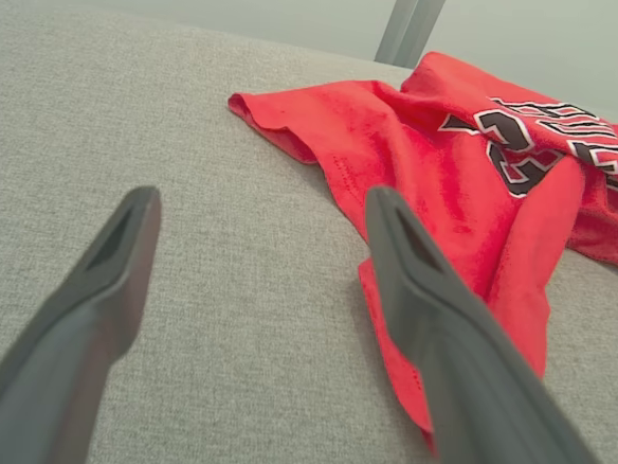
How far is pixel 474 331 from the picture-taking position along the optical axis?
77mm

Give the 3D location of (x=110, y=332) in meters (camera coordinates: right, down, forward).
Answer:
(-0.030, 0.015, 0.078)

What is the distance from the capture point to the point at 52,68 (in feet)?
1.095

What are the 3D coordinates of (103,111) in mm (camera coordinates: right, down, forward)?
(-131, -77, 311)

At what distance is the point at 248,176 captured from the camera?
0.305 m

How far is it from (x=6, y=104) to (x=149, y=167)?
0.345 ft

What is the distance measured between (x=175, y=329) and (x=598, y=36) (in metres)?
0.872

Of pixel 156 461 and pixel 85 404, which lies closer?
pixel 85 404

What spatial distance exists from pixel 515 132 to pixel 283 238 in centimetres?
16.6

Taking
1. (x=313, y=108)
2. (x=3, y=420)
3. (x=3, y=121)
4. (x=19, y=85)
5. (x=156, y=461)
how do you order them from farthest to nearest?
(x=313, y=108), (x=19, y=85), (x=3, y=121), (x=156, y=461), (x=3, y=420)

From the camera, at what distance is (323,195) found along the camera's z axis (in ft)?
1.021

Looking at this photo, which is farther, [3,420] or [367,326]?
[367,326]

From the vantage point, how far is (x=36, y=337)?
0.226 feet

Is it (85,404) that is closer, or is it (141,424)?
(85,404)

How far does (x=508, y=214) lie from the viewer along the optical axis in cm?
30.0

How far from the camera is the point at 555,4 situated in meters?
0.797

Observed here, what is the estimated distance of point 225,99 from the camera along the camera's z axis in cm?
36.1

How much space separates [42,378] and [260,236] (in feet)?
0.689

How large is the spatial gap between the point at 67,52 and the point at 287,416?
0.303 m

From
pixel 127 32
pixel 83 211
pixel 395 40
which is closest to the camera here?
pixel 83 211

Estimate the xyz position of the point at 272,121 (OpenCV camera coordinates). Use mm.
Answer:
(-25, -75, 342)

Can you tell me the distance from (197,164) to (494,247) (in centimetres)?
16.8

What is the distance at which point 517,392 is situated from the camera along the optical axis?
69 millimetres
